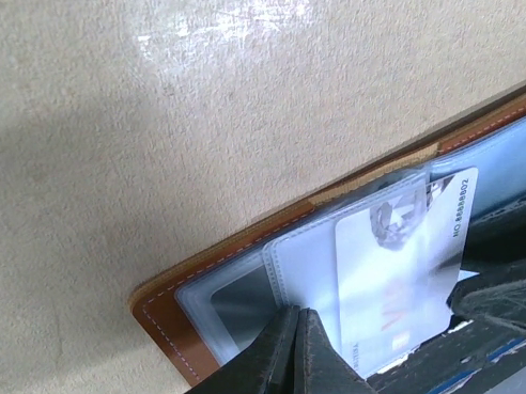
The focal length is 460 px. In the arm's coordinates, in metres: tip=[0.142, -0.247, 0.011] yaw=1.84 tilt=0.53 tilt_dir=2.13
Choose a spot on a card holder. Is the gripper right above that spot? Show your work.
Card holder: at (158, 312)
Going straight down, the gripper lands at: (283, 296)
Offset right in the picture ≈ -0.040 m
Offset up in the picture ≈ 0.018 m (as if seen from straight overhead; perspective puts the point's pixel below the landing spot)
Picture right, in the arm's axes = (cos(yaw), sin(yaw)) = (cos(1.84), sin(1.84)) = (-0.266, 0.964)
Picture up, in the arm's axes = (-sin(yaw), cos(yaw)) = (-0.964, -0.266)
Move = offset right * picture right + offset up * picture up = -0.040 * (-0.266, 0.964) + 0.018 * (-0.964, -0.266) = (-0.007, -0.043) m
Goal = tip + move = (0.142, -0.247) + (-0.007, -0.043) = (0.135, -0.290) m
Distance to move = sqrt((-0.007)^2 + (-0.043)^2) = 0.044 m
Lined up (within 0.02 m)? 0.044 >= 0.02, so no
